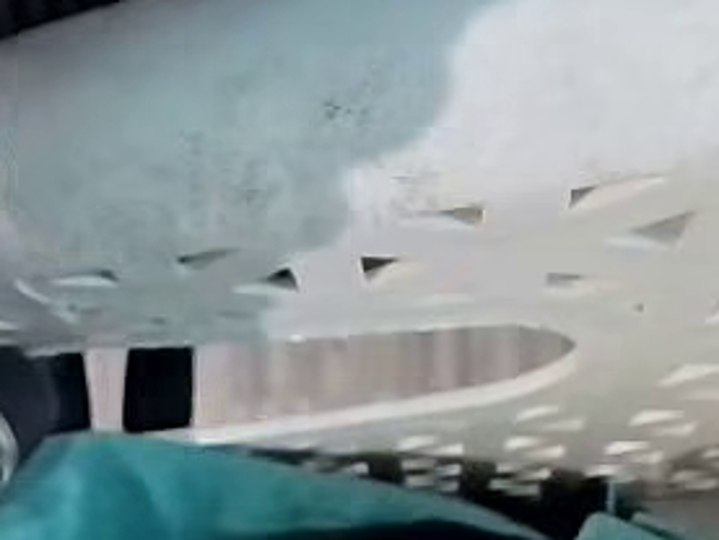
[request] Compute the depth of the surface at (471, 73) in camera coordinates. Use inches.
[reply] 2.8 in.
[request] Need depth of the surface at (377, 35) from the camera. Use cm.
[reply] 7.2 cm.
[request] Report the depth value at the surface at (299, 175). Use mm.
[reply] 76 mm.
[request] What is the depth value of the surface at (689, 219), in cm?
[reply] 8.2 cm.
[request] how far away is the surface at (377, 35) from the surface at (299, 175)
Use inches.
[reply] 0.5 in.
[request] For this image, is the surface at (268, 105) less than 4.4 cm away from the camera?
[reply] Nope.
